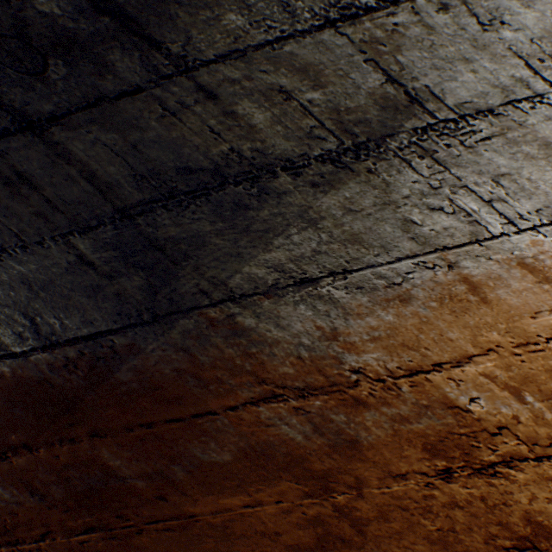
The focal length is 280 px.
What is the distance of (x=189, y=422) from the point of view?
2.39ft

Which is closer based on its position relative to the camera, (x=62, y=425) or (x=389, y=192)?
(x=389, y=192)

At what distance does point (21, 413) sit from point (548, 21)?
5.22ft

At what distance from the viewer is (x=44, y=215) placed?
2.35 feet

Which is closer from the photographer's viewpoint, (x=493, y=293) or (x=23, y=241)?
(x=493, y=293)

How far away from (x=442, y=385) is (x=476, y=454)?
0.62 feet

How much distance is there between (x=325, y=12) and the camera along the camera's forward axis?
23.7 inches

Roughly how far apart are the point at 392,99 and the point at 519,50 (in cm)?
28

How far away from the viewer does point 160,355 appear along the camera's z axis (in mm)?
719

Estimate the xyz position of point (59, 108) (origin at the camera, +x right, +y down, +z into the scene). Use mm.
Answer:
(-526, -407, 669)

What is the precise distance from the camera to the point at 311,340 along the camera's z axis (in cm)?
68

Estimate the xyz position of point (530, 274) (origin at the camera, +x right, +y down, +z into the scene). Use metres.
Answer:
(0.58, 0.00, 0.63)

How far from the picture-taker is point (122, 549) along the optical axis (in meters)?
0.77

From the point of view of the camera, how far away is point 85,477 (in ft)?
2.51

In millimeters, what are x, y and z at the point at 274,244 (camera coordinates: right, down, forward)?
(-3, -77, 673)

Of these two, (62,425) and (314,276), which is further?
(62,425)

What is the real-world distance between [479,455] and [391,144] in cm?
78

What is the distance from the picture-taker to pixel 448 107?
0.62 m

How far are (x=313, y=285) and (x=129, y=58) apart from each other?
26.7 inches

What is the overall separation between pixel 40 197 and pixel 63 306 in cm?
29

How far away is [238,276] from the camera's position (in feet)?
2.25
